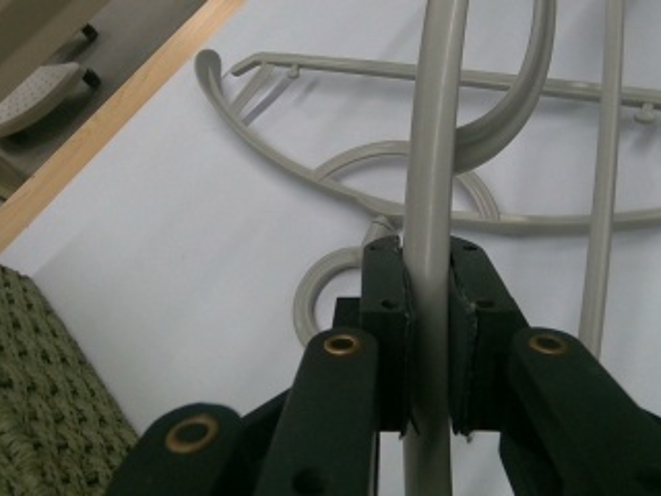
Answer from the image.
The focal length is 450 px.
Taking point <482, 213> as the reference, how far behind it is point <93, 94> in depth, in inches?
Something like 58.3 in.
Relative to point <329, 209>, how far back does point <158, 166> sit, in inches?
Roughly 3.4 in farther from the camera.
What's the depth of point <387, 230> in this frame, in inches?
Around 9.8 in.
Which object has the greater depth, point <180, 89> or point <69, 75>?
Point <69, 75> is further.
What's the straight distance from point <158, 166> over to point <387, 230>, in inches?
Just about 8.3 in.
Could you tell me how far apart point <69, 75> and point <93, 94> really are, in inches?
Around 3.6 in.
